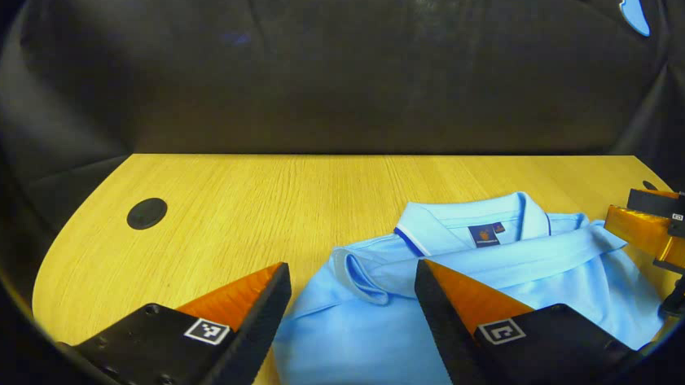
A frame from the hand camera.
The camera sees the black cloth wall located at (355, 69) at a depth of 22.9 centimetres.
